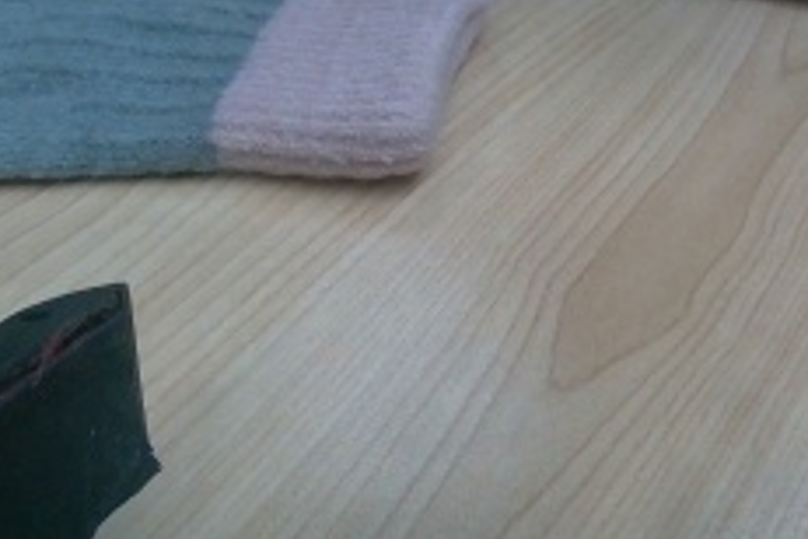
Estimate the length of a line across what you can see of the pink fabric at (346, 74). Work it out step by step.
Physical size ≈ 5.4 cm
Edge pixels: (238, 70), (454, 79)
Size in pixels = √((454 - 238)² + (79 - 70)²) = 216 px
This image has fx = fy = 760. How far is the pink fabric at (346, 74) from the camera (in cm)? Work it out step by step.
Distance from the camera = focal length · physical size / size in pixels = 760 · 5.4 / 216 = 19.0 cm
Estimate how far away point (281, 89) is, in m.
0.183
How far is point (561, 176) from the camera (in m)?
0.182
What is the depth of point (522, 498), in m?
0.127
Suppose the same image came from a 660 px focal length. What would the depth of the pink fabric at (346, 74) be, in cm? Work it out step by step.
Distance from the camera = focal length · physical size / size in pixels = 660 · 5.4 / 216 = 16.5 cm
